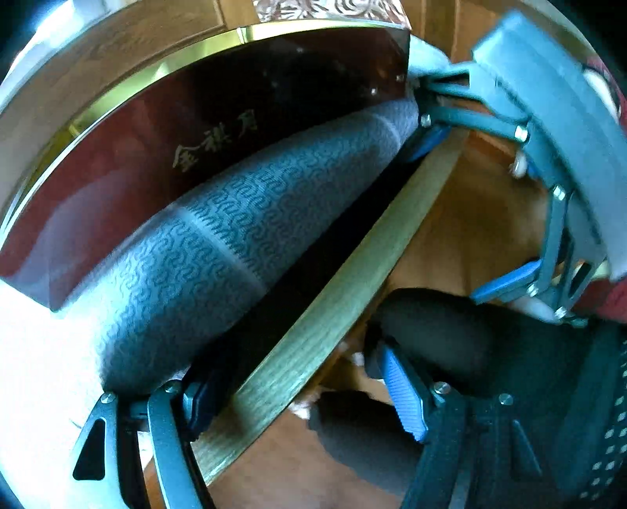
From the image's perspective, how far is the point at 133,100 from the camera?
0.05m

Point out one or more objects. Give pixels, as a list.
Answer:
- dark red tabletop [165,129]
- wooden floor [482,219]
- rolled grey patterned cloth [243,251]
